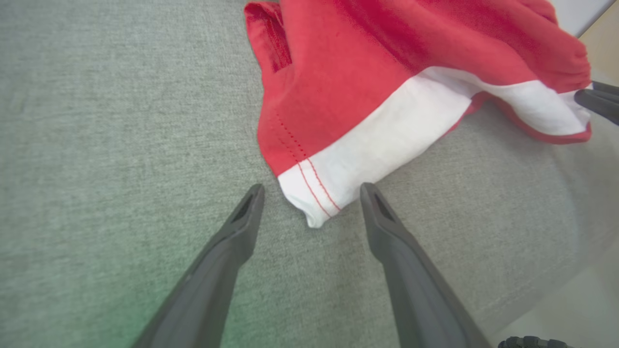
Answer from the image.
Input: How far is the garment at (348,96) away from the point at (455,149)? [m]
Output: Estimated: 0.081 meters.
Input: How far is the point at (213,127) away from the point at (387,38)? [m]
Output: Estimated: 0.117 meters.
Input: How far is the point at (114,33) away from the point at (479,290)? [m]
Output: Estimated: 0.227 meters.
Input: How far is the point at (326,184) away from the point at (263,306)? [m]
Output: Estimated: 0.055 meters.
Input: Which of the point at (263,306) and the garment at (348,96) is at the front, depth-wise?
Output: Looks like the point at (263,306).
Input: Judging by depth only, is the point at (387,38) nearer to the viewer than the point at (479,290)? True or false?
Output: False
